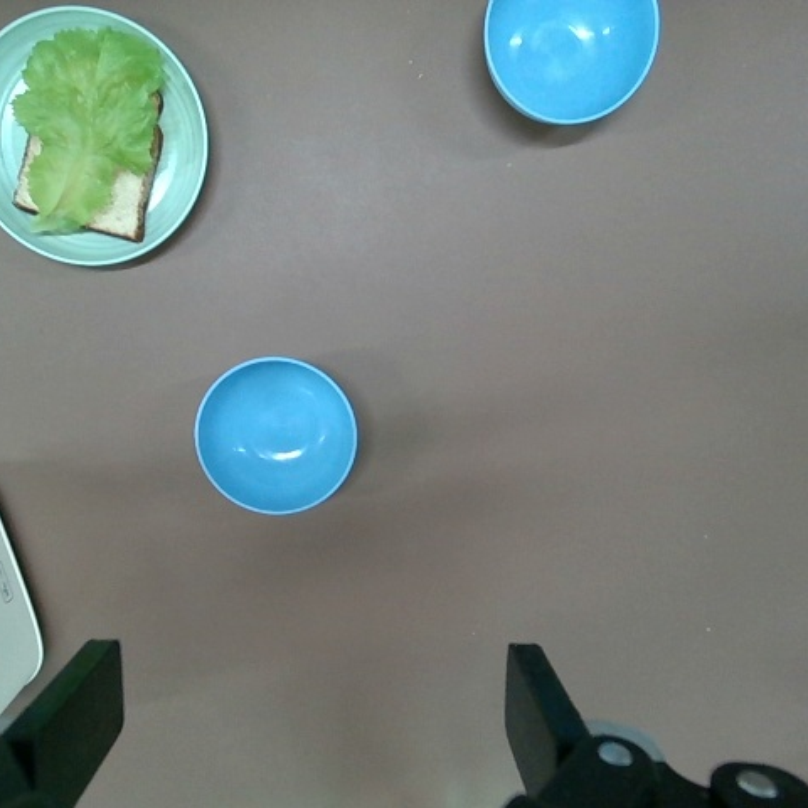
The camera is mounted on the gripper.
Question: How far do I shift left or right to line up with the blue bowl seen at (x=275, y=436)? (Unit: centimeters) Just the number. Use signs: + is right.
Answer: -6.6

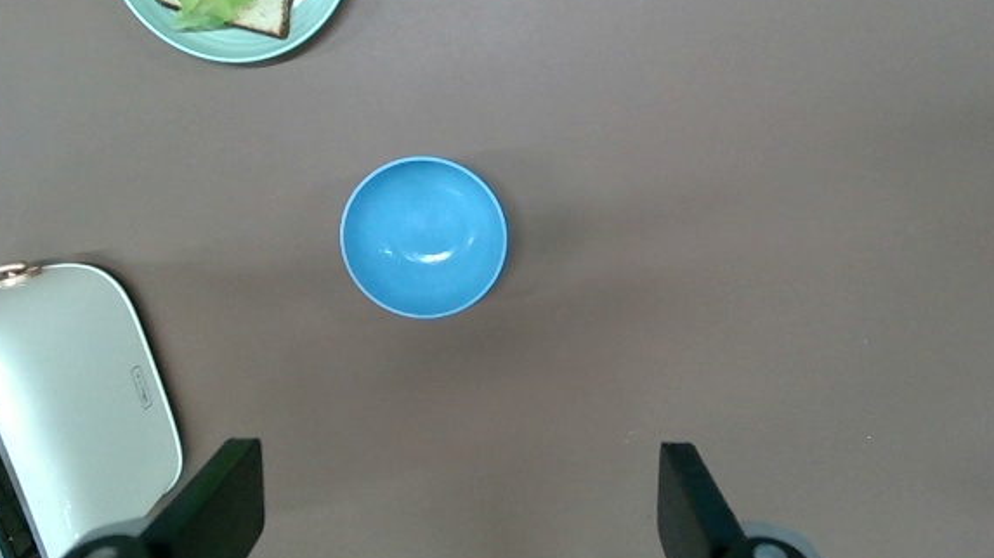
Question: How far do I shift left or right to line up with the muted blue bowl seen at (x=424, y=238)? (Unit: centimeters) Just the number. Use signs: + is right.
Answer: -6.3

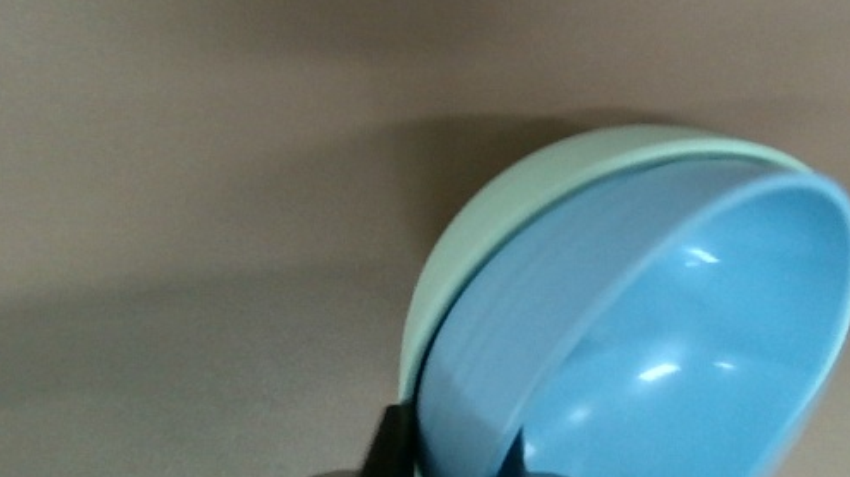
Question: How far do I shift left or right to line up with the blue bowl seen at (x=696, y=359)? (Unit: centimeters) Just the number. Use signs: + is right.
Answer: 7.5

